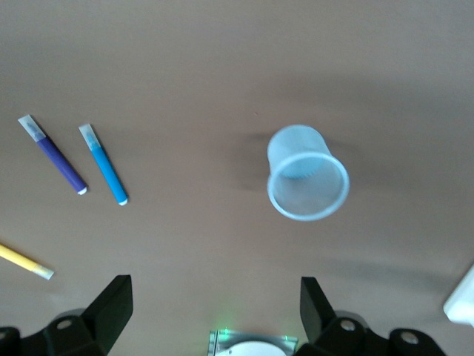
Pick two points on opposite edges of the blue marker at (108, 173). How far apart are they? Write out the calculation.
Physical size ≈ 13.2 cm
Opposite edges: (84, 125), (124, 204)
Size in pixels = sqrt((124 - 84)^2 + (204 - 125)^2) = 89 px
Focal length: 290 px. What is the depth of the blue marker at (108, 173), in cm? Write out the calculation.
Distance = focal length * physical size / size in pixels = 290 * 13.2 / 89 = 43.0 cm
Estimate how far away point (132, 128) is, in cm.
40.1
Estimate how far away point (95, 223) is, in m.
0.489
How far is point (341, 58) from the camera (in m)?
0.344
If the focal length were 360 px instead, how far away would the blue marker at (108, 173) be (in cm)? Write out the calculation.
Distance = focal length * physical size / size in pixels = 360 * 13.2 / 89 = 53.4 cm
